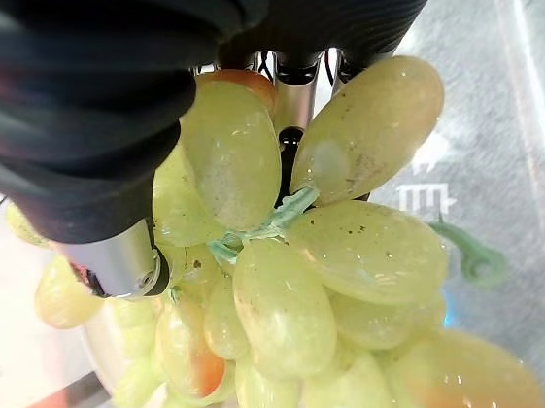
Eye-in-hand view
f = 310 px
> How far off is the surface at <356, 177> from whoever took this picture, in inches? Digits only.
3.4
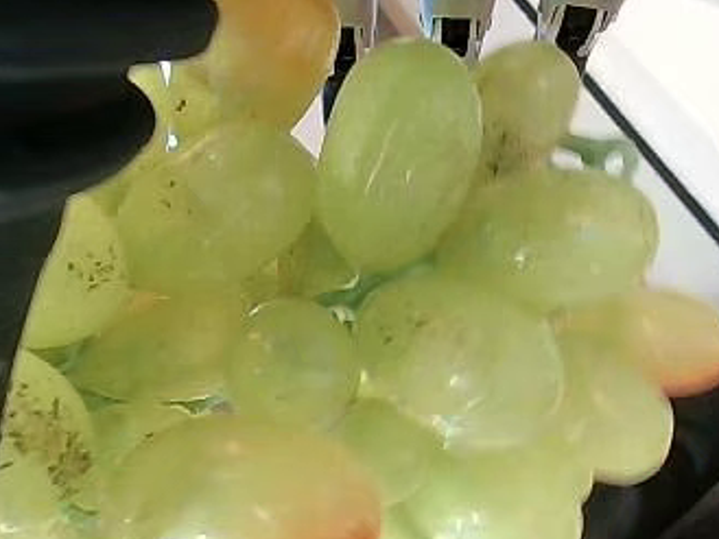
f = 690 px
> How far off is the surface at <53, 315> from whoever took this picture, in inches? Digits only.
3.7
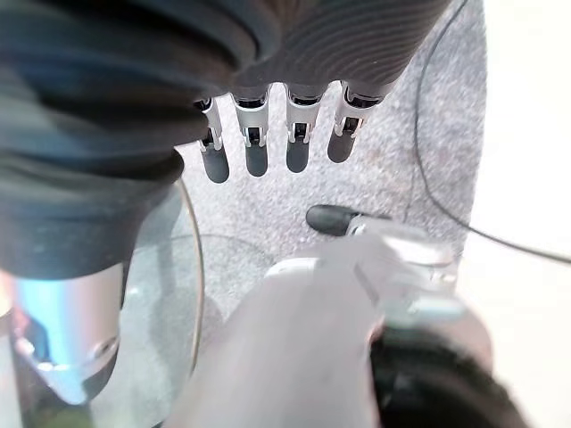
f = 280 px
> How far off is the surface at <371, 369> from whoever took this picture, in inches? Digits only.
5.9
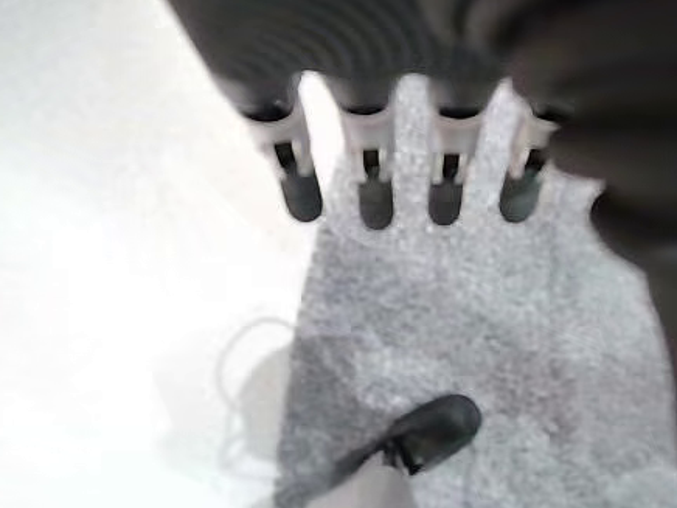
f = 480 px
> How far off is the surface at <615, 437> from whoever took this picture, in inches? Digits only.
21.2
